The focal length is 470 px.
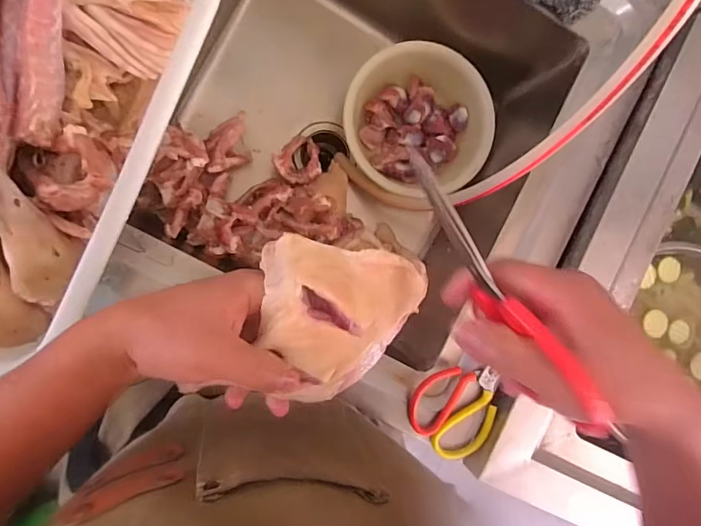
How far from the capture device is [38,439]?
26.6 centimetres

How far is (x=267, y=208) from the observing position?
760 mm

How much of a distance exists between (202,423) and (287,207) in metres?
0.474

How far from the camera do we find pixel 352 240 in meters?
0.755

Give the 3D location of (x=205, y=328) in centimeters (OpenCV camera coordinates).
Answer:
(-8.4, 3.8, 27.3)

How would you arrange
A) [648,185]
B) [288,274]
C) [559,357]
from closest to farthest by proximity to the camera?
[559,357] < [288,274] < [648,185]

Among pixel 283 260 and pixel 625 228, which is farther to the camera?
pixel 625 228

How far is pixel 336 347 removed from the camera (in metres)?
0.285

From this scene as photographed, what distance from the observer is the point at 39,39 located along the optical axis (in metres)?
0.403

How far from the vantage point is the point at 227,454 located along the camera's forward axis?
303 millimetres

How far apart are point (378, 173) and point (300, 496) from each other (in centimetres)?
64.1

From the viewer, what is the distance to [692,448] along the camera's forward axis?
10.50 inches

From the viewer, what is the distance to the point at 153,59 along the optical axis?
0.480m

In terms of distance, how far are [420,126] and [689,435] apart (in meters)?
0.644

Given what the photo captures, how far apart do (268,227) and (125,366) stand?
48.0 cm

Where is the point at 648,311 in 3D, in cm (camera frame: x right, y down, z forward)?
(54.2, 8.8, 85.8)

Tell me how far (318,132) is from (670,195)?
0.533m

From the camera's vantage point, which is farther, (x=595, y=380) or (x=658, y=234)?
(x=658, y=234)

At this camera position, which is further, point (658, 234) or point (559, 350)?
point (658, 234)

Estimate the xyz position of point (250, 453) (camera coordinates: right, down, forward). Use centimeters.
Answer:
(-6.5, 12.3, 30.5)

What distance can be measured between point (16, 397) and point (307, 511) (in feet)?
0.560

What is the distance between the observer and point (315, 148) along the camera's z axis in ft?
2.636

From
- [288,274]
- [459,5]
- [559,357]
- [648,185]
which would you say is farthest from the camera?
[459,5]
